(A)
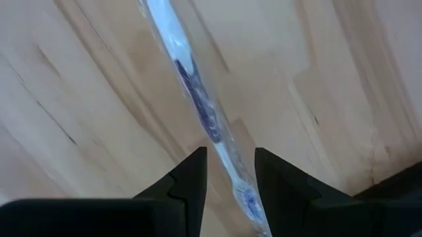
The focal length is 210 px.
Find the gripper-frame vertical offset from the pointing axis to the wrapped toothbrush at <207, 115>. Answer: Up: 0.6 cm.
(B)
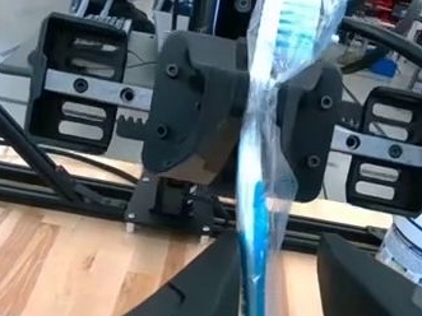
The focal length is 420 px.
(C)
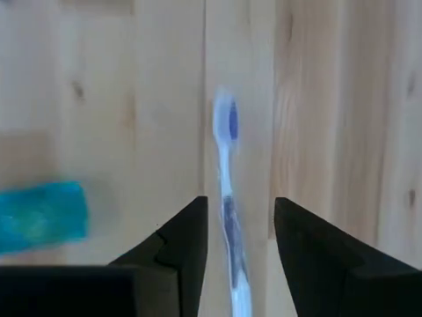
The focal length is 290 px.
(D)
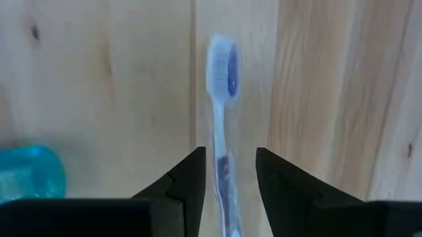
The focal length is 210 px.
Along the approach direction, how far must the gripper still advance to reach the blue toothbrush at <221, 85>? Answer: 2.2 cm.
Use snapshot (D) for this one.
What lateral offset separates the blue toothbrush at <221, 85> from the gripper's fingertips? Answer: Left: 0.5 cm.
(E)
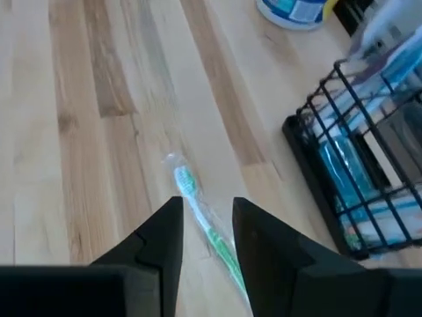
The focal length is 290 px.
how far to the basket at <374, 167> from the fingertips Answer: 25.1 cm.
